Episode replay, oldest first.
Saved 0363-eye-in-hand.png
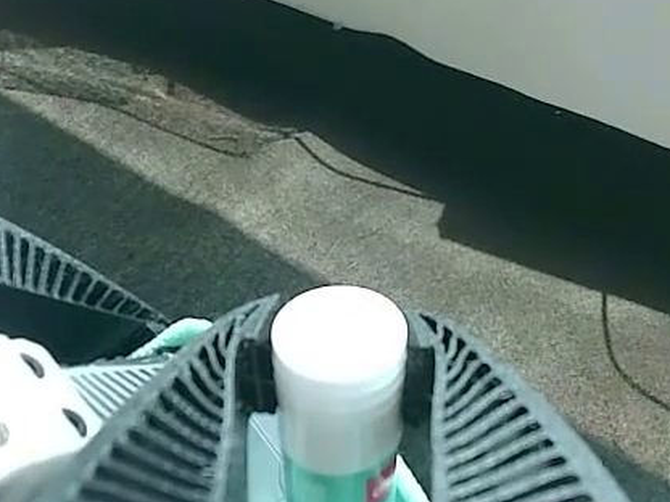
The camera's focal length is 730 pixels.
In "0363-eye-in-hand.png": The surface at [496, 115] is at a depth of 502 mm.
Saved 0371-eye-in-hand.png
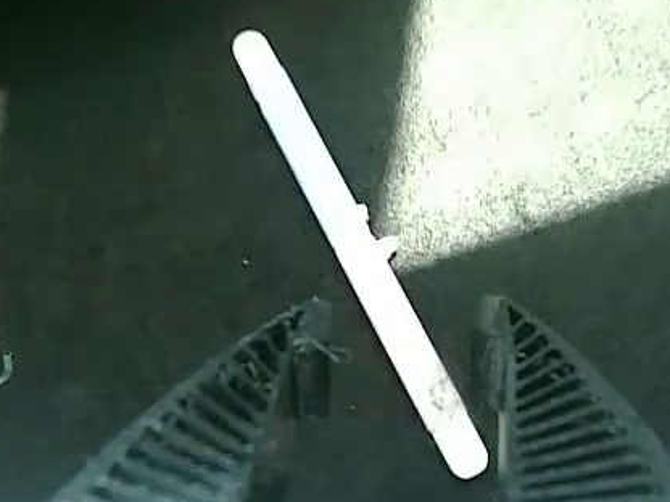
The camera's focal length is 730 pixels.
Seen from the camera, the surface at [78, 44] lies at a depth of 271 mm.
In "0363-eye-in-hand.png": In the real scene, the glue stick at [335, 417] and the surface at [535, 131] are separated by 414 mm, point to point.
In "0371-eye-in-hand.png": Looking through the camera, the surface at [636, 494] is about 88 mm away.
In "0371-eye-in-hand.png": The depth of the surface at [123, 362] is 249 mm.
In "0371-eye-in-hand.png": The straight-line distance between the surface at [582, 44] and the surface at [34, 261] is 202 mm.
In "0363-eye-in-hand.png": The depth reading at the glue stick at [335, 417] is 116 mm.
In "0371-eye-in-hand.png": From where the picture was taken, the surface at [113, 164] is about 261 mm away.
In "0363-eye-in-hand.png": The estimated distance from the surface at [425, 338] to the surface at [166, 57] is 488 mm.
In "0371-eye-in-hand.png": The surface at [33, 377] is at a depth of 253 mm.
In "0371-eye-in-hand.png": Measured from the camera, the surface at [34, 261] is 260 mm away.
